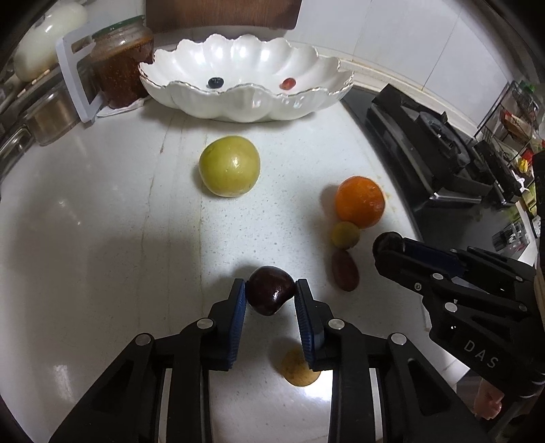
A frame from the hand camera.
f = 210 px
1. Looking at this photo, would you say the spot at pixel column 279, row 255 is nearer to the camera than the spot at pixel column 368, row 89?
yes
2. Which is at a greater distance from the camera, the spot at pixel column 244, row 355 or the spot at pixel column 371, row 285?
My answer is the spot at pixel column 371, row 285.
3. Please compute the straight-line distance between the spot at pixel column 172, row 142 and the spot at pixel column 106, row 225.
~4.4 inches
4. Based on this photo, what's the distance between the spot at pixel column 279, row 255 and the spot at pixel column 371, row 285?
Roughly 3.1 inches in a straight line.
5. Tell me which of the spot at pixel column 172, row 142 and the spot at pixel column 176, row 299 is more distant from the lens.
It's the spot at pixel column 172, row 142.
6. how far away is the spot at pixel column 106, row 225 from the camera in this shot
5.7 inches from the camera.
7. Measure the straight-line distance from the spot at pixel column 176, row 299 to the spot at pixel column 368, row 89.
Best guess: 19.5 inches.
